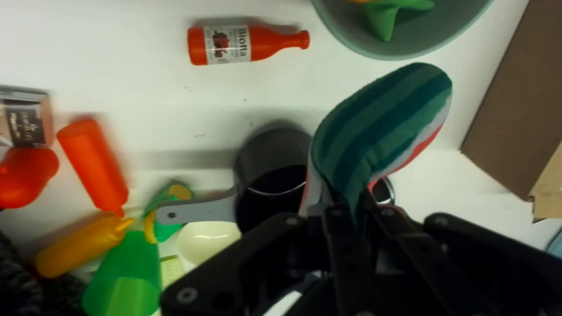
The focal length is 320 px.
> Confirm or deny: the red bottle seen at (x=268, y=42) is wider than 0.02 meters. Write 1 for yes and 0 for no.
1
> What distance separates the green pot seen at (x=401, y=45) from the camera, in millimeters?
I'd estimate 264 millimeters.
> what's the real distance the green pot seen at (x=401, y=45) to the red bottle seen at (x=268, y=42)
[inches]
Approximately 4.5 inches.
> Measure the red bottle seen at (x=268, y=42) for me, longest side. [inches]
Around 4.3 inches, longest side.
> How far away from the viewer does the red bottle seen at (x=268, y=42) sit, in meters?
Somewhere near 0.286 meters.
